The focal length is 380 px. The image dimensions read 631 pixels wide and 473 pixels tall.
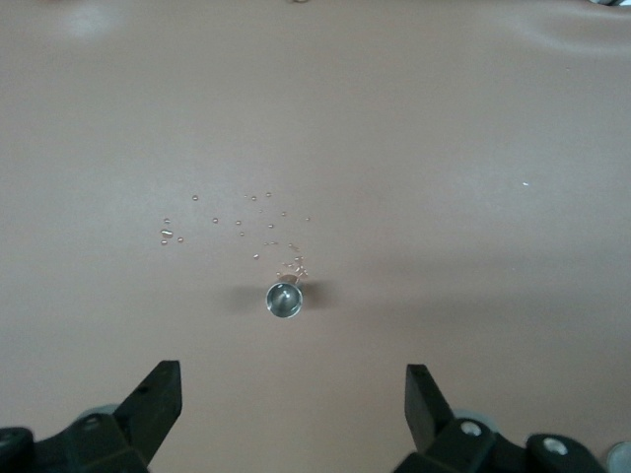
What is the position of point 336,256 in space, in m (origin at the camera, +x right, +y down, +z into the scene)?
(0.029, 0.026, 0.623)

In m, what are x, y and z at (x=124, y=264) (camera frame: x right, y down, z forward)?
(-0.317, 0.039, 0.622)

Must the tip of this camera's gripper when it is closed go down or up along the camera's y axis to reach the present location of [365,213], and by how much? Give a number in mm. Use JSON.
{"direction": "up", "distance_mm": 107}

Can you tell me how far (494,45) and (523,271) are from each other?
371mm

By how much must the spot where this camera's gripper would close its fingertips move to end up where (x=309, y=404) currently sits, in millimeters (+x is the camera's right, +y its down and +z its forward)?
(-6, 210, 469)

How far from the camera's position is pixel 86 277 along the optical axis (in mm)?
622

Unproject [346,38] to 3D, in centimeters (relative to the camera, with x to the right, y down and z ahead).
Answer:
(4.5, -32.4, 61.0)

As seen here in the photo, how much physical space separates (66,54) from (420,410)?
73.8 centimetres

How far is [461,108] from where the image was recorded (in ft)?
2.021

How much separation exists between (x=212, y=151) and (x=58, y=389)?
1.548 feet

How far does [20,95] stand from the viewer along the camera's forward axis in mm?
607

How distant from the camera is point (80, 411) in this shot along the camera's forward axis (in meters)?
0.633

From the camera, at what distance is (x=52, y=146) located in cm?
61.1

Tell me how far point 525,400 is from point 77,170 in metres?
0.832

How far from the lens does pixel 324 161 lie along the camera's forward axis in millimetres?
617

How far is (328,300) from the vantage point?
0.626 metres

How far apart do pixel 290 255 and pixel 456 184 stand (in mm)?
295

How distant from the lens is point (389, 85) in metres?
0.613

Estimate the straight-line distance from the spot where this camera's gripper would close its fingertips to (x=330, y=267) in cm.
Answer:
46.1

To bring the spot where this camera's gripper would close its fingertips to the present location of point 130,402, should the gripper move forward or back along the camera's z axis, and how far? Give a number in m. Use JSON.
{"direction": "back", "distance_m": 0.046}

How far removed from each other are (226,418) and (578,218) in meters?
0.673

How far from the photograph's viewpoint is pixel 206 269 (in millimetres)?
623
